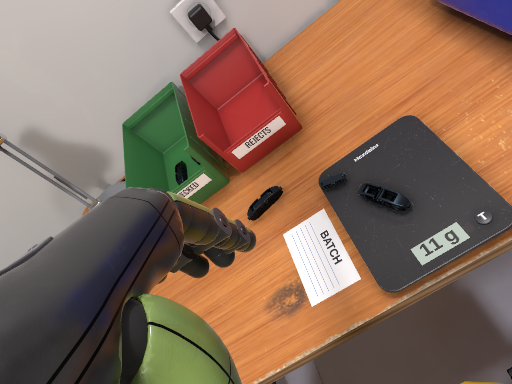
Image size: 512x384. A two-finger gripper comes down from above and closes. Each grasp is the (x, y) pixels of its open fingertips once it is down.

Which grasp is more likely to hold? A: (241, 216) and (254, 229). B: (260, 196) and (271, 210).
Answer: B

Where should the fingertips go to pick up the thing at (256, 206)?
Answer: [[256, 197], [276, 211]]

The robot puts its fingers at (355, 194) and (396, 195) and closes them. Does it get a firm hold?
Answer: No

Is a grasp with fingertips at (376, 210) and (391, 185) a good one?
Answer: Yes

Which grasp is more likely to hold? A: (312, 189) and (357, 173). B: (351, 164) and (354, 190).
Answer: A

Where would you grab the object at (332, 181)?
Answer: [[334, 170], [334, 193]]

